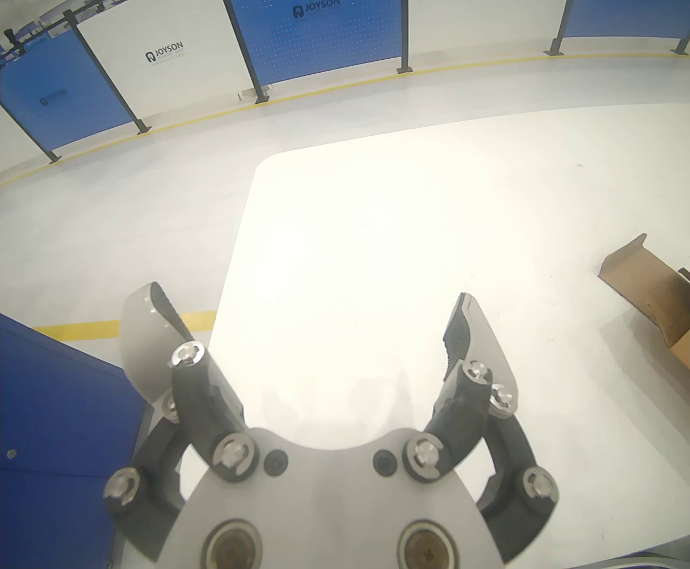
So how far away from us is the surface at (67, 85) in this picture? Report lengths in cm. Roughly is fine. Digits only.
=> 239
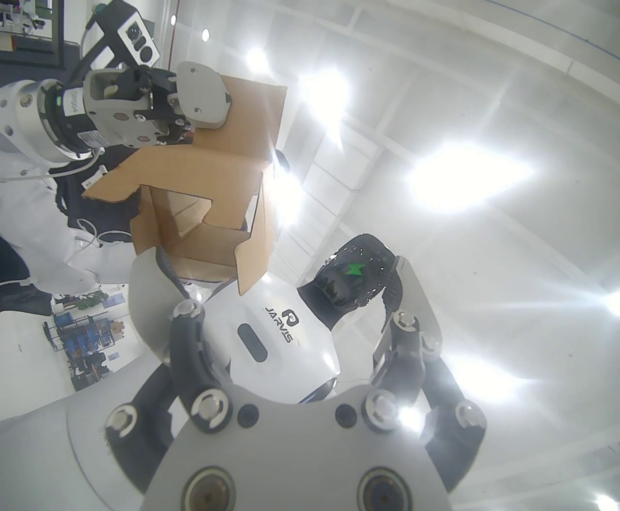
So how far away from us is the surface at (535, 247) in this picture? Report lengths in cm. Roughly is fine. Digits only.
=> 297
